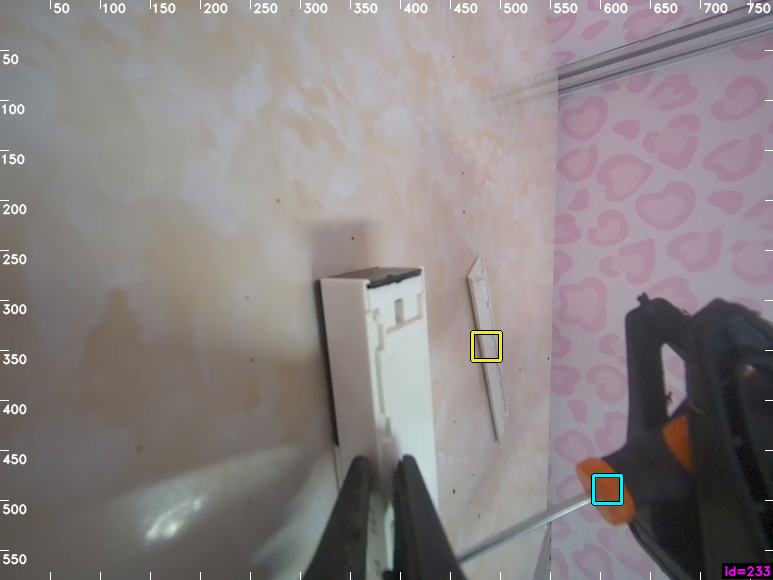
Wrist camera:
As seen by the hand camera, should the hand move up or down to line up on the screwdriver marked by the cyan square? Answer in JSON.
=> {"answer": "down"}
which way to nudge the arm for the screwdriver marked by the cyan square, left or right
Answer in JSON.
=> {"answer": "right"}
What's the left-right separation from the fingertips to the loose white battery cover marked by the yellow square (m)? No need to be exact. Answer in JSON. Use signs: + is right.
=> {"right_m": 0.08}
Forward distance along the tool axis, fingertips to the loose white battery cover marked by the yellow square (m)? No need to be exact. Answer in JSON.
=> {"answer_m": 0.13}
